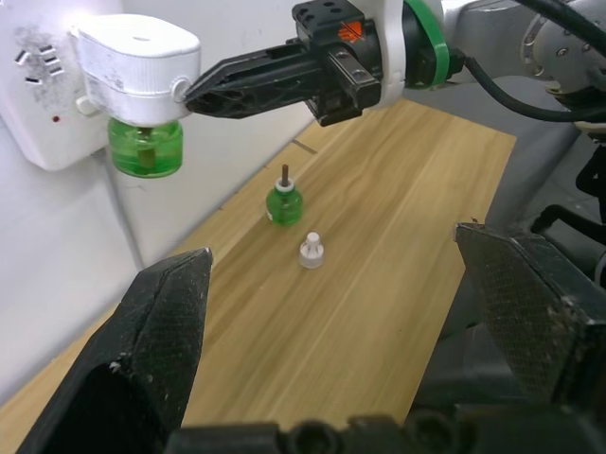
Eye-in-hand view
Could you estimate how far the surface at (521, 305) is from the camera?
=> 7.5cm
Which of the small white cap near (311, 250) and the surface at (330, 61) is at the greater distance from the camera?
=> The small white cap near (311, 250)
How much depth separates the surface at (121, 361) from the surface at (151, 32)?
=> 12.7cm
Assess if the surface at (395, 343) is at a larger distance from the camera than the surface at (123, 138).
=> Yes
